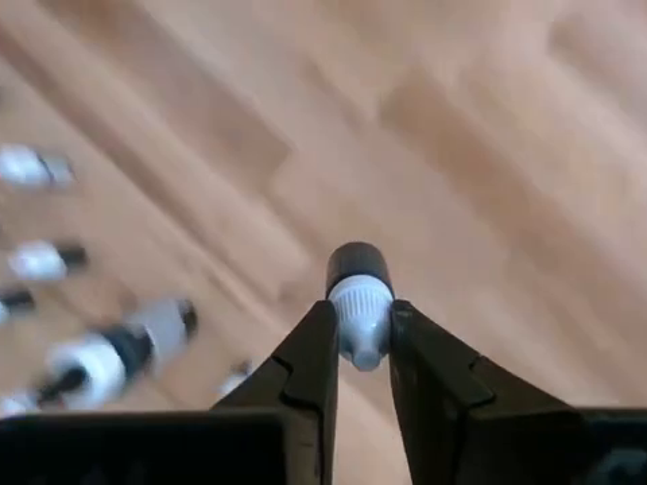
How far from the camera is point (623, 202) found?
0.806 ft

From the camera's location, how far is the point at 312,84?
0.261 m

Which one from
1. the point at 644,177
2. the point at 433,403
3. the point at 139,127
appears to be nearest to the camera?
the point at 433,403

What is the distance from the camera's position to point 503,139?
9.87 inches

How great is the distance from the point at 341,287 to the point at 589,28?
232 mm

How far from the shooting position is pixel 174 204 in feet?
0.914

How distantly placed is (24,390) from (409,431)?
0.325m

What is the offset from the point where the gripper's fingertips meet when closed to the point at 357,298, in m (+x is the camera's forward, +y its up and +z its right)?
(-0.001, 0.005, -0.002)

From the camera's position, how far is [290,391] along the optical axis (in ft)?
0.204

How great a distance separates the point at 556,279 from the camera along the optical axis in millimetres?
254

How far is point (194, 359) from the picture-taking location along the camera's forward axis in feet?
0.942

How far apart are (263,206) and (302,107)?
0.065 m

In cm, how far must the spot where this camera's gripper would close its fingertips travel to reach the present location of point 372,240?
15.9

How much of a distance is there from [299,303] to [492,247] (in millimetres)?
121

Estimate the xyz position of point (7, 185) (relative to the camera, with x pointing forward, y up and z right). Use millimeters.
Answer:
(291, 39, -213)

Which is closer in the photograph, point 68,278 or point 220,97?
point 220,97

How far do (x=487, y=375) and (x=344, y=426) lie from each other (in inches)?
9.16

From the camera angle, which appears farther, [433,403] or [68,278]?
[68,278]

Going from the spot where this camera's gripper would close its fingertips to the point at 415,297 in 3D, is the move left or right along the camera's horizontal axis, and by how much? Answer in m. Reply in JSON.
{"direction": "right", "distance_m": 0.045}

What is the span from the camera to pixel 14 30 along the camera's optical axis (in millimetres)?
280

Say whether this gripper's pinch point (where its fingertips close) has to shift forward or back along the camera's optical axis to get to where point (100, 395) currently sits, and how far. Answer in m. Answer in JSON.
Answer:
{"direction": "forward", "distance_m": 0.082}

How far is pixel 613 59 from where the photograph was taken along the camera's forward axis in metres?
0.240

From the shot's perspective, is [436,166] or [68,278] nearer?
[436,166]

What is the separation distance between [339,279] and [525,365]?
0.196m

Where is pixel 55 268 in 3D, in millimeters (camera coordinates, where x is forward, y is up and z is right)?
(261, -16, -161)

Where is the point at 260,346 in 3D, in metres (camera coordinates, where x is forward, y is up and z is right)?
(0.281, -0.067, -0.040)

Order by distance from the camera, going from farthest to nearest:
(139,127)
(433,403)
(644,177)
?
(139,127) > (644,177) > (433,403)
